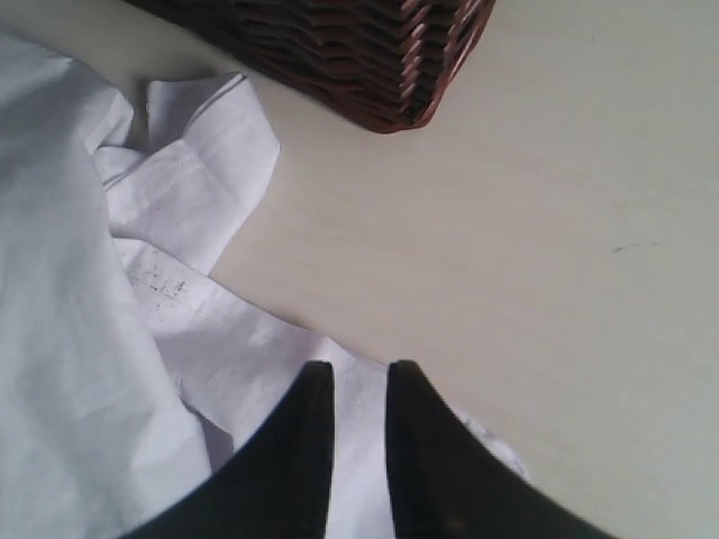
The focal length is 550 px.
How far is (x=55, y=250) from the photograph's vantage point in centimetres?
25.6

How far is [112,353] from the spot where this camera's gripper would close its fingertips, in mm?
165

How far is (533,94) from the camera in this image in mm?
312

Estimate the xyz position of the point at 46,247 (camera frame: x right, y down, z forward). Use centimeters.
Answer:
(-14.2, 0.0, 25.6)

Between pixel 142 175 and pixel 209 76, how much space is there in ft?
0.229

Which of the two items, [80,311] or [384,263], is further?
[384,263]

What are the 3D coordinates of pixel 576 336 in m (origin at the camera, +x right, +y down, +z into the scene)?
(0.117, 0.048, 0.297)

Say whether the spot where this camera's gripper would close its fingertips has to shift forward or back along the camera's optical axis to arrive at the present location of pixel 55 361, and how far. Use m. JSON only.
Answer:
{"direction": "forward", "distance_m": 0.126}

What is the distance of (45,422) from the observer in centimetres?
24.5

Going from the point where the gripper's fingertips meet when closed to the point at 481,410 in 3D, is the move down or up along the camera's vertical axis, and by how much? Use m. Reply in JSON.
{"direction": "down", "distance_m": 0.053}

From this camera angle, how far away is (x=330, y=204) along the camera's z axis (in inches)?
12.37

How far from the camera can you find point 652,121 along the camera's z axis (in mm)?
306

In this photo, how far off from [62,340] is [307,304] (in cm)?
12.0

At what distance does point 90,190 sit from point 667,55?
313 mm

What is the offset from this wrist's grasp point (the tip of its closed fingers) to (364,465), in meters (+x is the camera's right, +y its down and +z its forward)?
(0.002, 0.083, 0.177)

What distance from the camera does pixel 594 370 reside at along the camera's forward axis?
0.295 m

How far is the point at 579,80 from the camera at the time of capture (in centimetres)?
31.2

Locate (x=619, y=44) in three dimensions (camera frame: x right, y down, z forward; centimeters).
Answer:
(14.6, -11.3, 31.2)

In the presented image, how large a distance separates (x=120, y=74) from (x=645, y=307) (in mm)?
324

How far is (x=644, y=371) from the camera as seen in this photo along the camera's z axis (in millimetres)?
293

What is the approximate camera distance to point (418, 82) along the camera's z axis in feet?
0.845

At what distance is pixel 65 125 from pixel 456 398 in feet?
0.822

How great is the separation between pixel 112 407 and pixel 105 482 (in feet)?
0.107
